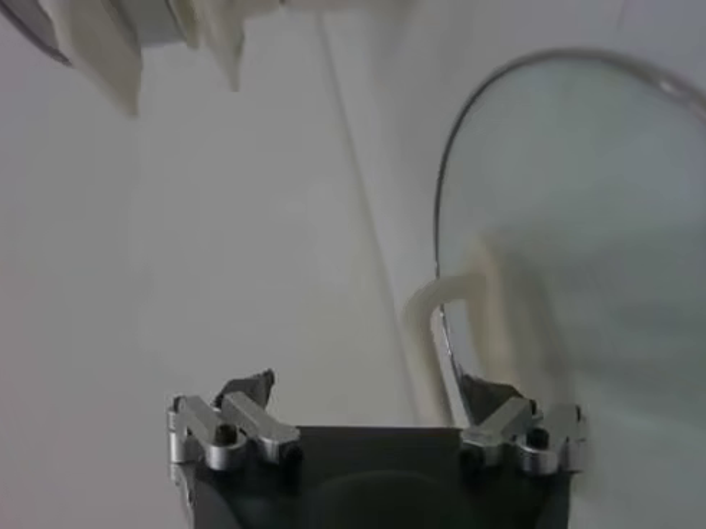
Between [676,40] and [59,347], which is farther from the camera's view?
[59,347]

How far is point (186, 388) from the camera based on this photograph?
54.5cm

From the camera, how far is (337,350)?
0.564 meters

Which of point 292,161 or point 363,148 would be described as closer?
point 363,148

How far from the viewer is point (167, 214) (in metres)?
0.561

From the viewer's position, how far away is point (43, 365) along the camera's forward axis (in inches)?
21.03

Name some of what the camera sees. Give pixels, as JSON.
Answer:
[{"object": "round glass lid", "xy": [634, 259]}]

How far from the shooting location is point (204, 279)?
1.831 feet

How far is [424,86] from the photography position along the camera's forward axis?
0.321 metres

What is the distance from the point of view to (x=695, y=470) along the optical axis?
0.170m

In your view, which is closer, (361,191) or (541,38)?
(541,38)

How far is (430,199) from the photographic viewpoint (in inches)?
14.20

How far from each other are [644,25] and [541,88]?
0.178 ft

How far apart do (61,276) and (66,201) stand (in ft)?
0.289

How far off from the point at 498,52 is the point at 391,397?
16.86 inches

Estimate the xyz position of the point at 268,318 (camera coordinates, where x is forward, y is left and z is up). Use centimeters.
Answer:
(56.0, 10.1, -6.4)

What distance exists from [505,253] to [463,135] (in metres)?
0.074

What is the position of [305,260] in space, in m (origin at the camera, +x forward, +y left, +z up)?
(0.571, 0.057, 0.004)
